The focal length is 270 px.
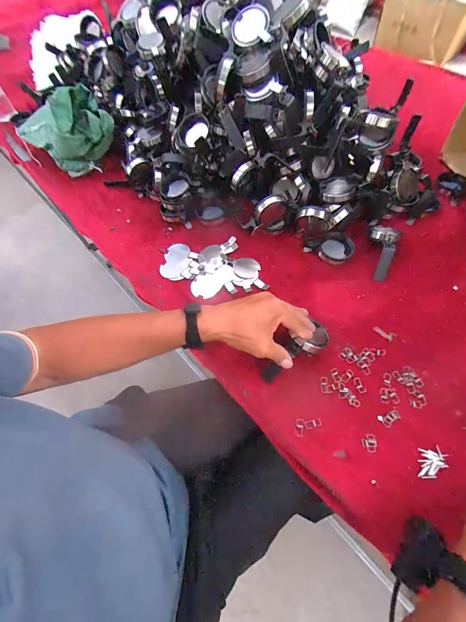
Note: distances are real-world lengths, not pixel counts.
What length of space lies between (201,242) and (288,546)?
105.6cm

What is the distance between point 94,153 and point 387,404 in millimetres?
816

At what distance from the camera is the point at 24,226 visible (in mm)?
1750

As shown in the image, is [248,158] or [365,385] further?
[248,158]

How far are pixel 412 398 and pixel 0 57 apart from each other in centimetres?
173.1

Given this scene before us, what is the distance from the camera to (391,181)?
54.4cm

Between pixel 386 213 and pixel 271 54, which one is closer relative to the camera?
pixel 271 54

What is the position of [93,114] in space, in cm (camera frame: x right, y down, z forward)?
(-33.2, -46.7, 64.5)

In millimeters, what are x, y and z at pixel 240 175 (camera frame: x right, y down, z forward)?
(14, -270, 541)

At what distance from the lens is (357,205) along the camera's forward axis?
0.531 metres

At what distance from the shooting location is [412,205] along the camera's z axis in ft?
1.814

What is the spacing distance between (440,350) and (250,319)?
34.0 centimetres

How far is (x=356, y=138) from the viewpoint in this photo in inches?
19.80

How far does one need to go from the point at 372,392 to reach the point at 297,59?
625 millimetres

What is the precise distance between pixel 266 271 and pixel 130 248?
32.4 centimetres

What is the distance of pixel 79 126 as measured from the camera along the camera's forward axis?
660mm

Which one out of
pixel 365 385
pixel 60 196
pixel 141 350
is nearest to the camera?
pixel 141 350

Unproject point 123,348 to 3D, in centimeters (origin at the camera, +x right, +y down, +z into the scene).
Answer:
(-14.6, 5.0, 36.3)

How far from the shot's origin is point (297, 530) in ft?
3.176

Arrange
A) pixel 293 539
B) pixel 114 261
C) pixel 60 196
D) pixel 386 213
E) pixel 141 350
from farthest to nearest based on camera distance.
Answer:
1. pixel 293 539
2. pixel 60 196
3. pixel 114 261
4. pixel 386 213
5. pixel 141 350

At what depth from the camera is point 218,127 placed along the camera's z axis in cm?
53.8

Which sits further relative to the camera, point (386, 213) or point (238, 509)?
point (386, 213)

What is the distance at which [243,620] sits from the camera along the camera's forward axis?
2.667ft
